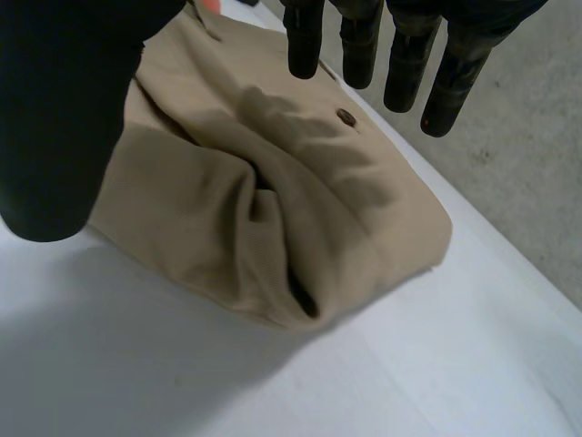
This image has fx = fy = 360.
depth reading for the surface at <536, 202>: 59 cm.
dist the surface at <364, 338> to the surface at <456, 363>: 8 cm.
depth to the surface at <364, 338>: 19 cm.
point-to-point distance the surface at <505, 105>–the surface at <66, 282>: 68 cm.
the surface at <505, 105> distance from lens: 60 cm.
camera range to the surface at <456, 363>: 23 cm.
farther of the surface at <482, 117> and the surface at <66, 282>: The surface at <482, 117>.
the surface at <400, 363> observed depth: 20 cm.
